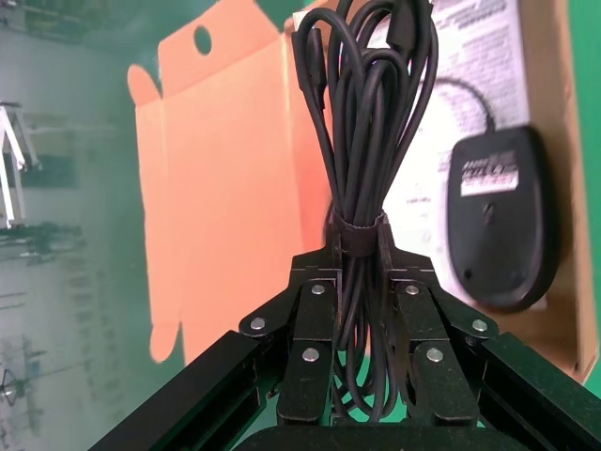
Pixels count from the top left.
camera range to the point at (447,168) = 26 centimetres
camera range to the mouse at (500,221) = 22 centimetres
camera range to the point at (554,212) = 21 centimetres
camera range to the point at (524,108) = 22 centimetres
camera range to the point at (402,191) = 28 centimetres
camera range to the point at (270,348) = 11 centimetres
